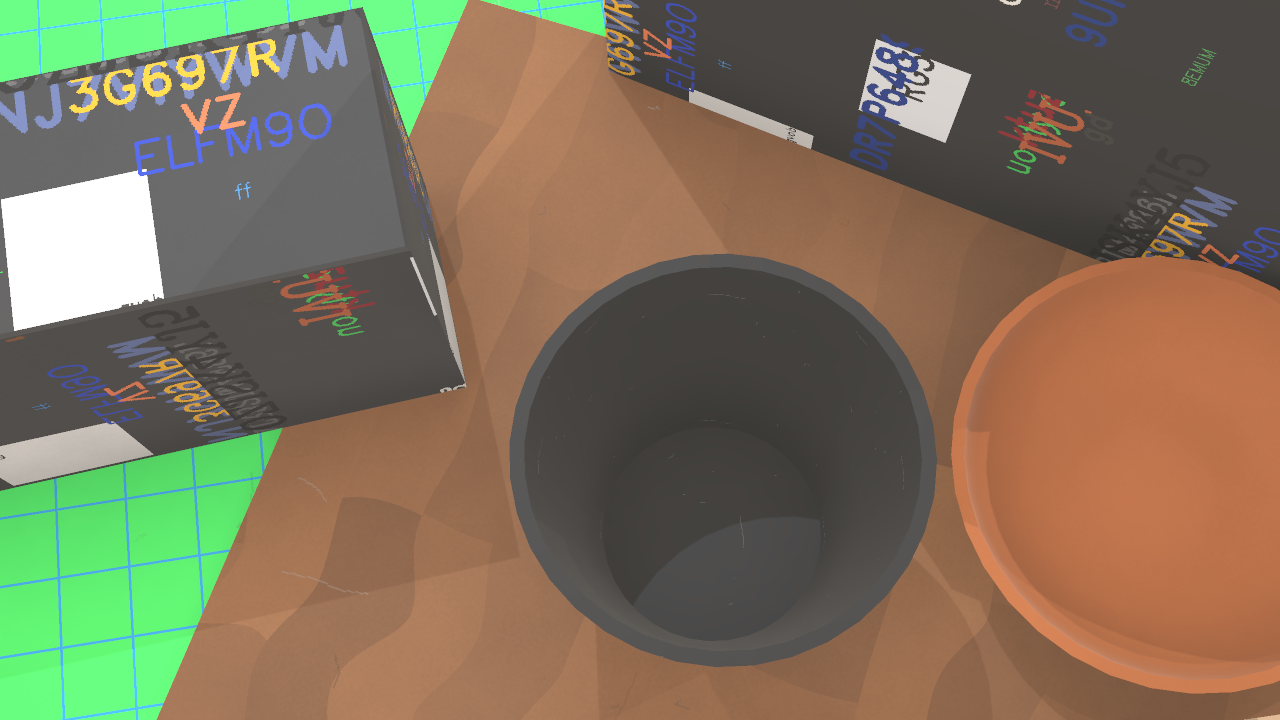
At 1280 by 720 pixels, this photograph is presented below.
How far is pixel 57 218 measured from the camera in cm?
30.7

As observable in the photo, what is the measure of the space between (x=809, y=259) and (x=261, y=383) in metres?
0.145

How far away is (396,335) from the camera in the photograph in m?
0.345

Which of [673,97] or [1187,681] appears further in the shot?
[673,97]

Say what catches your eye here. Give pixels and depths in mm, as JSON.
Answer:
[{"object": "bowl", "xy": [1134, 470], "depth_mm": 376}]

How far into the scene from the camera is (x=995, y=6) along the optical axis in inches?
12.50

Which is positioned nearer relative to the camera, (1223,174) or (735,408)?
(1223,174)

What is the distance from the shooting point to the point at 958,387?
38.8cm

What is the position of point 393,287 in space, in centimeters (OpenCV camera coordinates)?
(-5.2, -1.5, 31.9)

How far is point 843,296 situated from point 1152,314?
0.109 meters

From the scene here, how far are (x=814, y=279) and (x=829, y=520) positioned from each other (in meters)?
0.076

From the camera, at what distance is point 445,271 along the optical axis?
401mm

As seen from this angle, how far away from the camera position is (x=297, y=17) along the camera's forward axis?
0.428 meters

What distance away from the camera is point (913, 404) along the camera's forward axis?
0.997ft

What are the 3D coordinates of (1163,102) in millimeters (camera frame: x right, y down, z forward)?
(112, -55, 323)

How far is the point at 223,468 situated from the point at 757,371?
14.0cm

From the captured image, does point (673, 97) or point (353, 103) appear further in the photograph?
point (673, 97)

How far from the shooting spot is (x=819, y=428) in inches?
13.95
